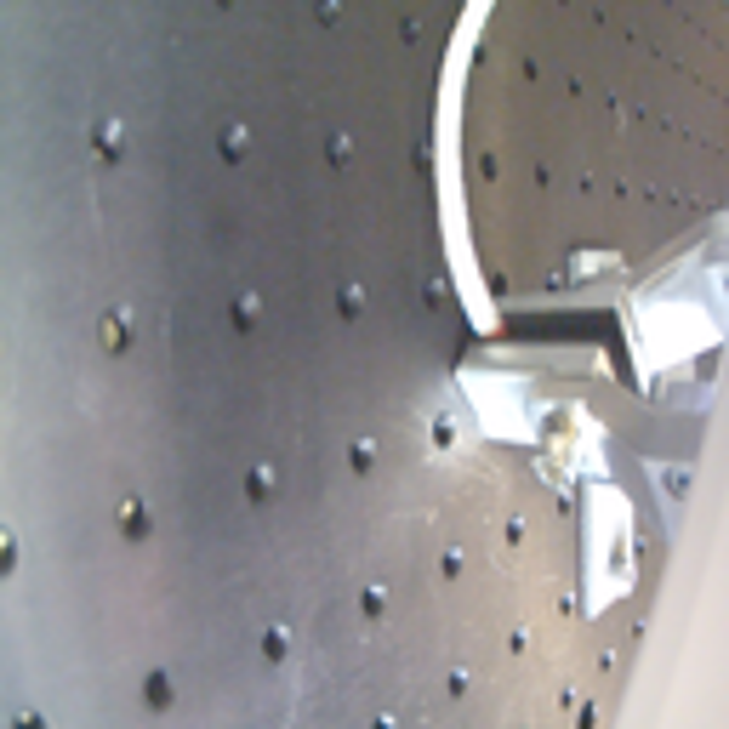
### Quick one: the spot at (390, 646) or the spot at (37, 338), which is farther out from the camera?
the spot at (390, 646)

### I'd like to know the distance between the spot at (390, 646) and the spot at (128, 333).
77 mm

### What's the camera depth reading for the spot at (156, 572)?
99 mm

